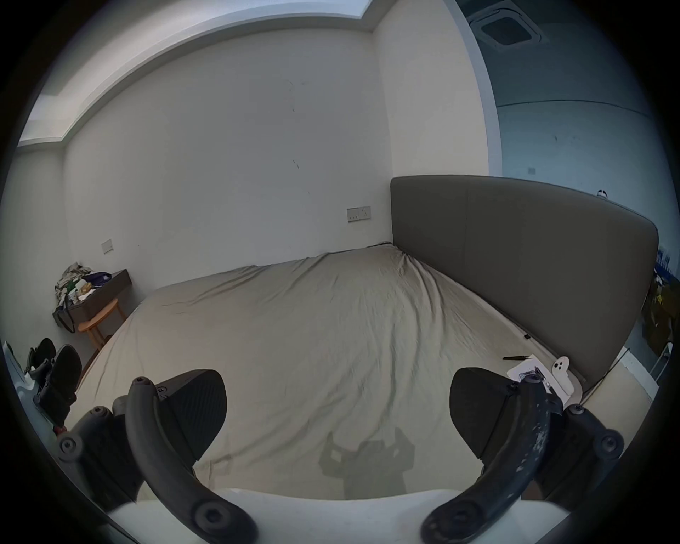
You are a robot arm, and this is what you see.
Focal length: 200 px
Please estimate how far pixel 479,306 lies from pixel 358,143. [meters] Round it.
1.22 meters

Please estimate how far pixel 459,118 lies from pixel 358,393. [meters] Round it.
1.12 meters

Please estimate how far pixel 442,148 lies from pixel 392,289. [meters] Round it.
0.76 meters

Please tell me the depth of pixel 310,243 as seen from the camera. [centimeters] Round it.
138 centimeters

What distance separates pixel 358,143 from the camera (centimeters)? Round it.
118 centimeters

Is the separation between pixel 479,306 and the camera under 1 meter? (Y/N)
Y

